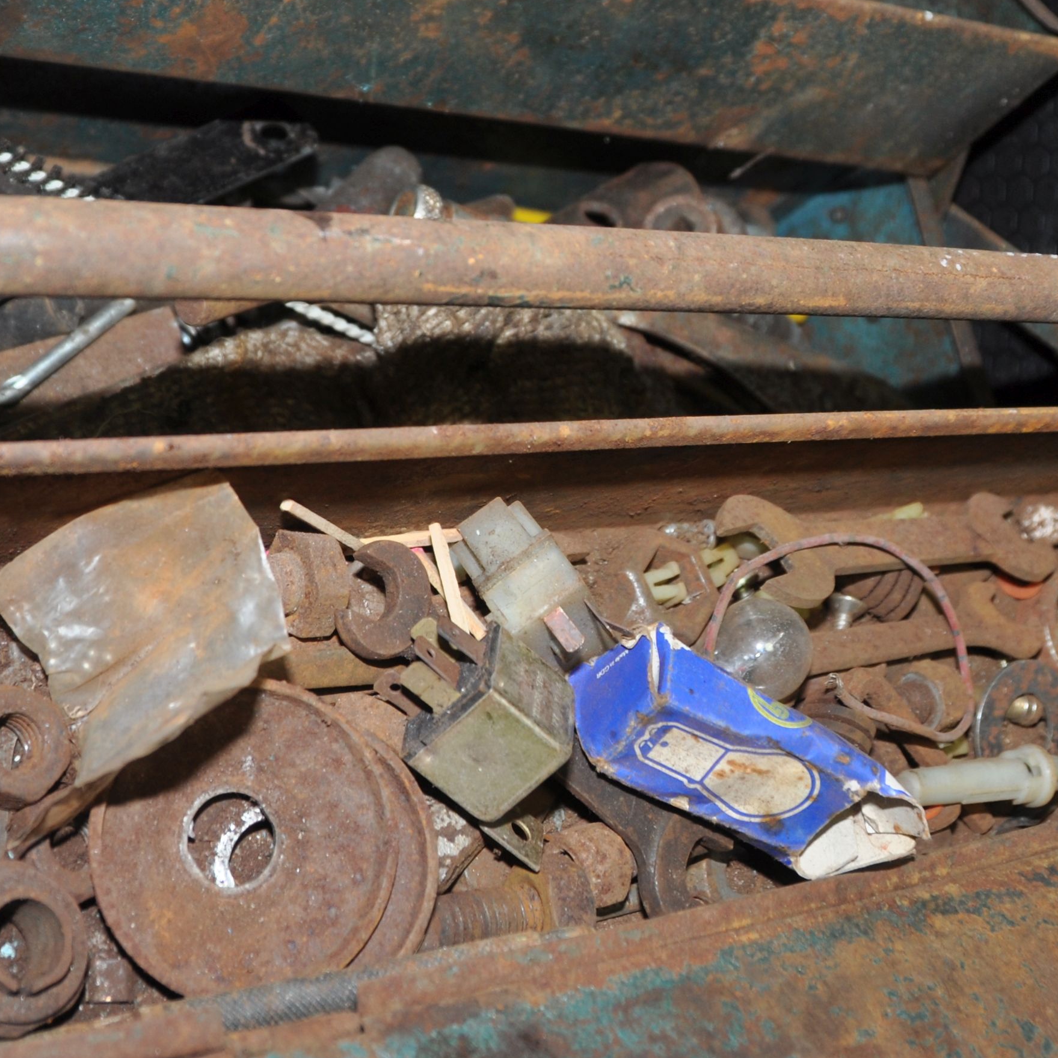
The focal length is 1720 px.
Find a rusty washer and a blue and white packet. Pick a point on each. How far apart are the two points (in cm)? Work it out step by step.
Rusty washer: pixel (244, 848), depth ~ 40.8 cm
Blue and white packet: pixel (740, 760), depth ~ 40.1 cm
Gap across the image ~ 11.8 cm
Depth gap = 40.8 - 40.1 = 0.7 cm
Distance = sqrt(gap across the image**2 + depth gap**2) = sqrt(11.8**2 + 0.7**2) = 11.8 cm
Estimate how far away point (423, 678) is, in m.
0.425
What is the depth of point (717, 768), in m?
0.401
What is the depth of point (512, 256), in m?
0.344
